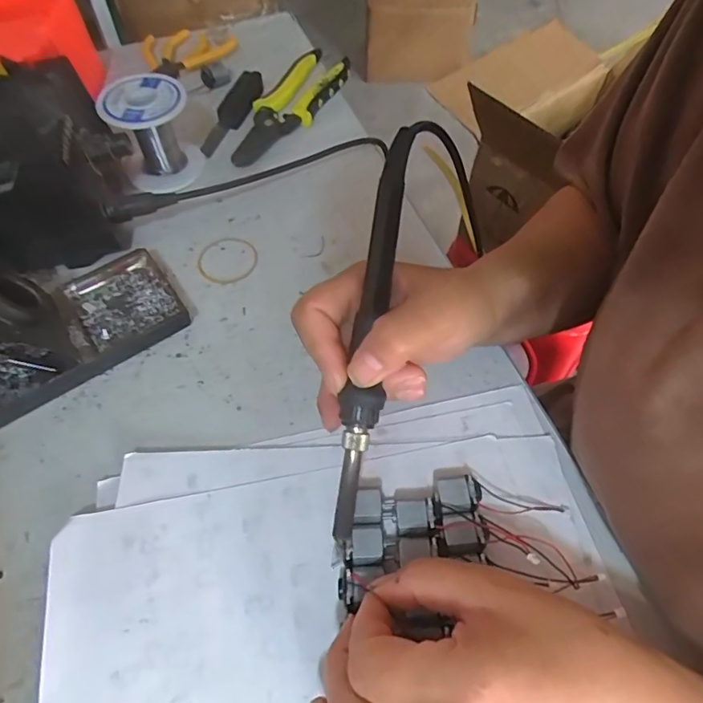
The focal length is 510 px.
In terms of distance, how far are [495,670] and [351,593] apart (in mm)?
88

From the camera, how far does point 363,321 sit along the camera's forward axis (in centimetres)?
25.0

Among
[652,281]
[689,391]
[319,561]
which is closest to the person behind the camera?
[689,391]

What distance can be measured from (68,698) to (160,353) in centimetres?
18.9

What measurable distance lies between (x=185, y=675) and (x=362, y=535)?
10.4 cm

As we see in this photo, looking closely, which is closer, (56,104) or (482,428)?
(482,428)

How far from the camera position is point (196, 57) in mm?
485

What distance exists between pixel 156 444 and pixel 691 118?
1.055 ft

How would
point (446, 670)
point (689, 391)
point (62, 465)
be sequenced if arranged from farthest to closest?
1. point (62, 465)
2. point (689, 391)
3. point (446, 670)

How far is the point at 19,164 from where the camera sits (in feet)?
1.014

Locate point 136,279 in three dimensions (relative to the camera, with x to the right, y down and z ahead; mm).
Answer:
(-151, -50, 355)

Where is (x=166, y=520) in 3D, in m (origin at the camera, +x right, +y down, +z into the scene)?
(-0.100, 0.091, 0.273)

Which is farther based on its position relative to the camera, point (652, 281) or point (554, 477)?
point (554, 477)

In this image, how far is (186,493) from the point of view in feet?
0.923

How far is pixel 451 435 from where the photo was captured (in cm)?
30.0

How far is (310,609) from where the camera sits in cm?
25.4

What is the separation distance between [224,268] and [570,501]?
0.901 ft

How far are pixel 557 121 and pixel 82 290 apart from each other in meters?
0.679

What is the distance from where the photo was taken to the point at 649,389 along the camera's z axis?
210mm

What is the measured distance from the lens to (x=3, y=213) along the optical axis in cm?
32.5

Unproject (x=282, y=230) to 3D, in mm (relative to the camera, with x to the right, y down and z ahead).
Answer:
(-53, -92, 386)

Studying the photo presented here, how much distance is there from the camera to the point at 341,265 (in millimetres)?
370

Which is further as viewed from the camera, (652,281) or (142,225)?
(142,225)
